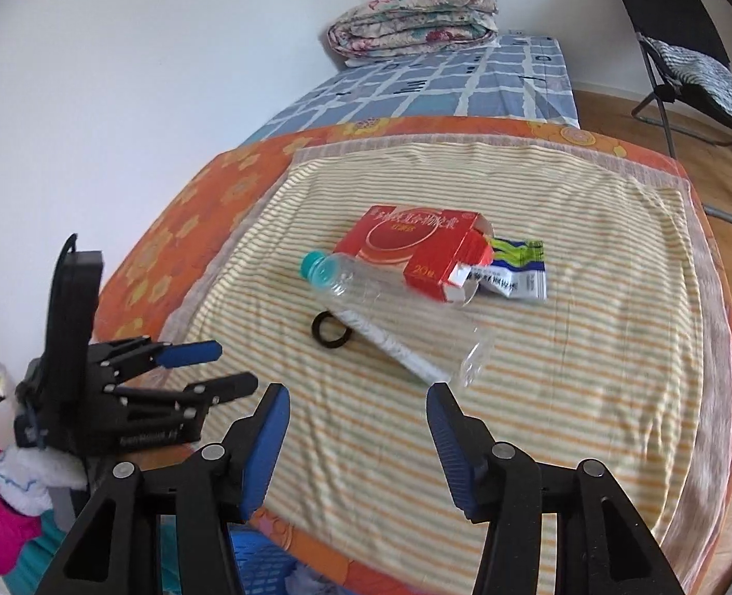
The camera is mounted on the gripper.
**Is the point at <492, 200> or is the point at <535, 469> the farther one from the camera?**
point at <492, 200>

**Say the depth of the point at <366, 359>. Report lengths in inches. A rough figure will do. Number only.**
10

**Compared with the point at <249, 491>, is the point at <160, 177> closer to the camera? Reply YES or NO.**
NO

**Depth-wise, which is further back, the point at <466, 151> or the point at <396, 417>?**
point at <466, 151>

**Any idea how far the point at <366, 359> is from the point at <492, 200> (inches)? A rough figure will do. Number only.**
9

